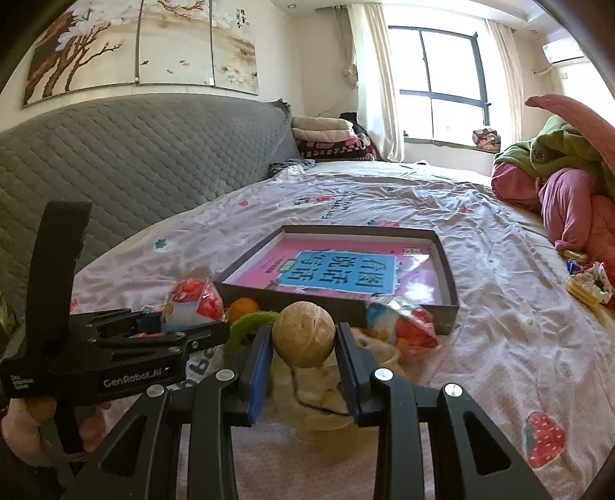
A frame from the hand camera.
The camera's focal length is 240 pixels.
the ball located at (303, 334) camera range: 105 millimeters
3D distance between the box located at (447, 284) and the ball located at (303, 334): 234 millimeters
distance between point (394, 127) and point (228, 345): 2769 millimeters
